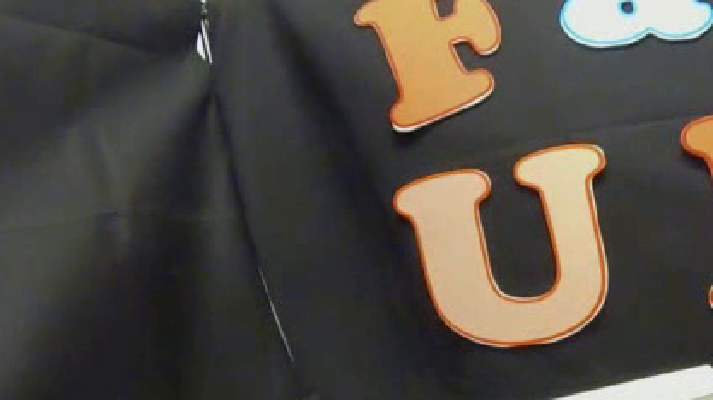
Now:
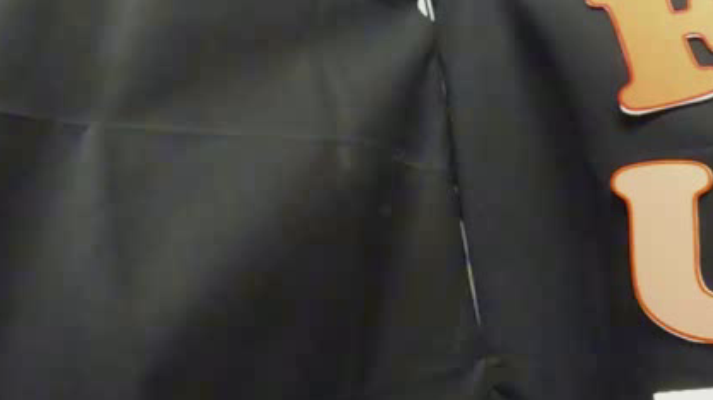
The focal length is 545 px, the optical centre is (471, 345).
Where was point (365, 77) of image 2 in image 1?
[138, 136]
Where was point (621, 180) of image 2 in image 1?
[402, 199]
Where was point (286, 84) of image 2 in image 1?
[57, 161]
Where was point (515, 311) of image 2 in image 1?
[325, 345]
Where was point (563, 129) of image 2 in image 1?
[344, 155]
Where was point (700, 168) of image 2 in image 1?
[476, 175]
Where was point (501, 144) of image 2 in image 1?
[282, 180]
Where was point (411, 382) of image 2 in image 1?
out of view
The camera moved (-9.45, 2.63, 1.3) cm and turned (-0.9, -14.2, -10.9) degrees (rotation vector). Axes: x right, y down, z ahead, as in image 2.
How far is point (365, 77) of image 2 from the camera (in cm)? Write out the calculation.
Same point in image 1: (138, 136)
Lens distortion: too large to triangulate
Depth ≈ 79.0 cm
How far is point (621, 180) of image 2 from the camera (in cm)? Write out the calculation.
Same point in image 1: (402, 199)
Lens distortion: too large to triangulate
Depth ≈ 81.8 cm
